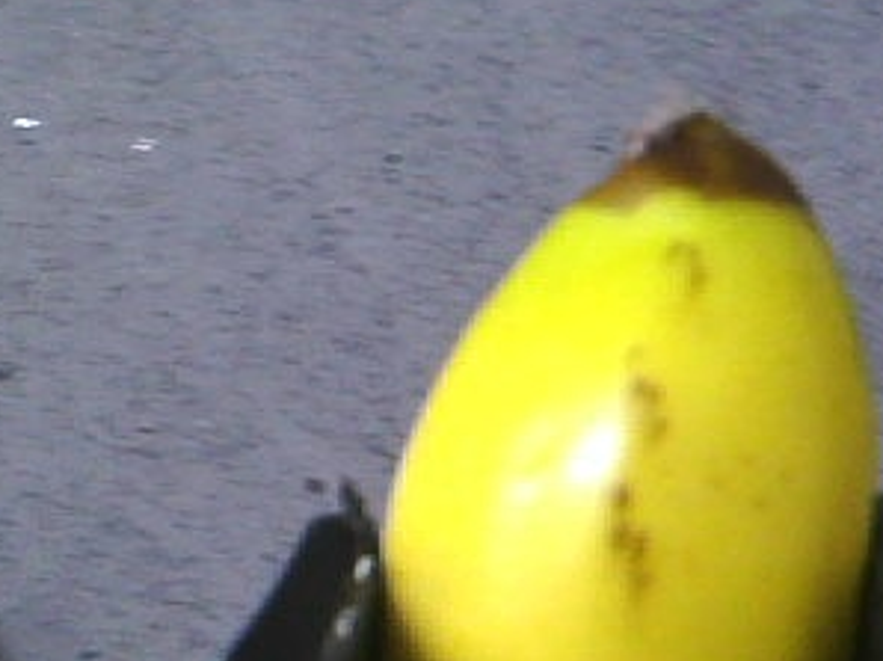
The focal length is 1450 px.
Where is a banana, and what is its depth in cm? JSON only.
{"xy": [629, 520], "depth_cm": 8.7}
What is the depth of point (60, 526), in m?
0.409
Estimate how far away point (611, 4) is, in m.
0.491
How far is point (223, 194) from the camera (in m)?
0.484
